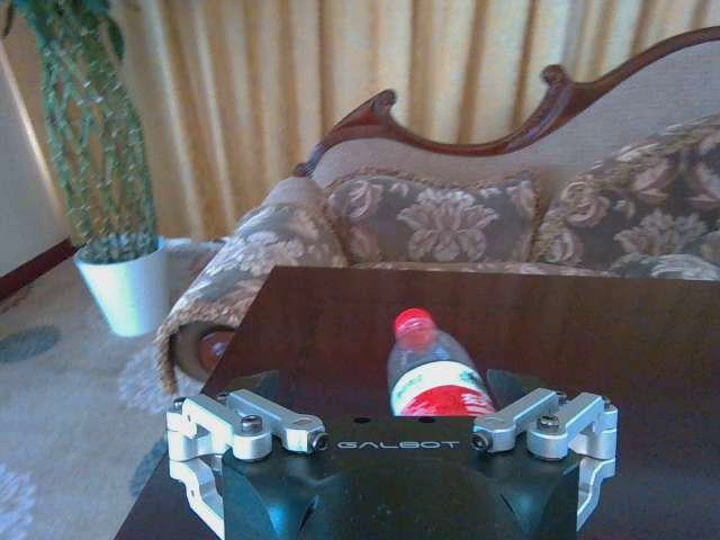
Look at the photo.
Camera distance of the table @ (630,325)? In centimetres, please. 42.4 centimetres
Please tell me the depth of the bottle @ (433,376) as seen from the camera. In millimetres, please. 280 millimetres
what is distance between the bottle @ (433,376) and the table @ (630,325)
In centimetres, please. 25.8 centimetres
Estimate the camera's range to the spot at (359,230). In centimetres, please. 140.5 centimetres
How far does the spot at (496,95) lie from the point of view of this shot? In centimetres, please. 198.3 centimetres
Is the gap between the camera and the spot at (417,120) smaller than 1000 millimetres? no
